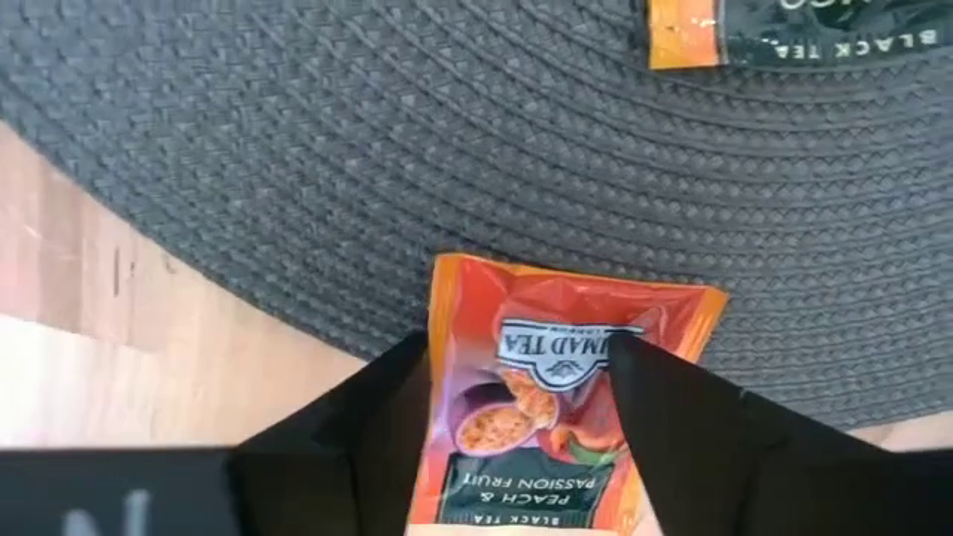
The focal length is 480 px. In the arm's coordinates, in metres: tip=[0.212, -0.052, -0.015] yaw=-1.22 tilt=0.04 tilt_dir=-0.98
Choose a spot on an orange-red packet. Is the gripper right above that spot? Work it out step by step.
Orange-red packet: pixel (445, 389)
Going straight down, the gripper lands at: (524, 356)
Gap right in the picture ≈ -0.017 m
Gap up in the picture ≈ -0.003 m
Picture right, in the arm's axes = (cos(yaw), sin(yaw)) = (cos(-1.22), sin(-1.22)) = (0.344, -0.939)
Picture up, in the arm's axes = (-sin(yaw), cos(yaw)) = (0.939, 0.344)
Move = gap right × picture right + gap up × picture up = -0.017 × (0.344, -0.939) + (-0.003) × (0.939, 0.344) = (-0.009, 0.015) m
Goal = tip + move = (0.212, -0.052) + (-0.009, 0.015) = (0.203, -0.037) m
Distance to move = √((-0.009)² + 0.015²) = 0.017 m
Lined up (within 0.02 m)? 0.017 < 0.02, so yes
